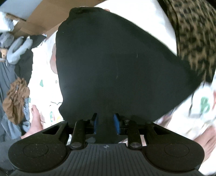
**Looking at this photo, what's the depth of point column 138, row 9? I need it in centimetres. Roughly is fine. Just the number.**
23

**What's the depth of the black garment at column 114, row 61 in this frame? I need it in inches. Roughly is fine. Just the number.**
9

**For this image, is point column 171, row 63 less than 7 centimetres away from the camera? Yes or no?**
no

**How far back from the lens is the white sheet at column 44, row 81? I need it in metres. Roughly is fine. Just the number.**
0.44

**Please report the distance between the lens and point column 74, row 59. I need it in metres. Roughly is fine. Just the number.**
0.30

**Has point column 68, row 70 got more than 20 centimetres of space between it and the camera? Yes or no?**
yes

